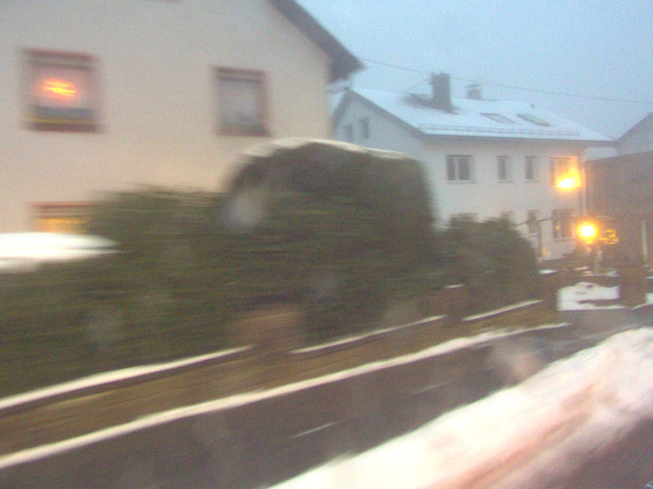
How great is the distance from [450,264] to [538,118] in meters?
26.1

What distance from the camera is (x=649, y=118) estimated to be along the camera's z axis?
37623 millimetres

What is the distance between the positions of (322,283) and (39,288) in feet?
9.10

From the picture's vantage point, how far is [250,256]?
462 centimetres

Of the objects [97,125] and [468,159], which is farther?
[468,159]

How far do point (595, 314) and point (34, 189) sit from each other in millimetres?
11236

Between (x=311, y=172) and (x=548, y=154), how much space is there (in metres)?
25.9

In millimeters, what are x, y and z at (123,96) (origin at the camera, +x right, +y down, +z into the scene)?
(-759, -536, 1778)

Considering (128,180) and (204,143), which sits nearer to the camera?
(128,180)

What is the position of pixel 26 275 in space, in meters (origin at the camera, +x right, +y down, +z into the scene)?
(-2.05, 0.21, 3.18)

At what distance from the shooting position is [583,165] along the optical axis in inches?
1164

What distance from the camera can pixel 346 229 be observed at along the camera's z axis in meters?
5.52

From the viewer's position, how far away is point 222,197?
4590mm

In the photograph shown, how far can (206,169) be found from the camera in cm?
1003

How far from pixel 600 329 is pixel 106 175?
9007 mm

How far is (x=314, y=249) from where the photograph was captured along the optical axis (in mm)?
5073

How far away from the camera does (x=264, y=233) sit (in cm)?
476

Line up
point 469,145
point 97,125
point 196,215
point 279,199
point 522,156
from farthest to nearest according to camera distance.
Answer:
point 522,156 → point 469,145 → point 97,125 → point 279,199 → point 196,215

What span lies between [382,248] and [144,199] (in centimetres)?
543

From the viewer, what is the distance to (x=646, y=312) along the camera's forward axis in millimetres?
11543

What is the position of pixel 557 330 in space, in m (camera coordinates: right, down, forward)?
(3.62, 1.32, 8.47)

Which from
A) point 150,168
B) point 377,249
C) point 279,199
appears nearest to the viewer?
point 279,199
